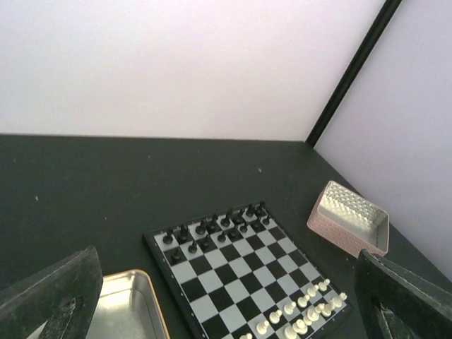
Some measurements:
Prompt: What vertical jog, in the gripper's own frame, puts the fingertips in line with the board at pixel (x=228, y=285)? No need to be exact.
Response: down: 29 cm

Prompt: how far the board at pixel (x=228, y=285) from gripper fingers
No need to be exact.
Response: 38 cm

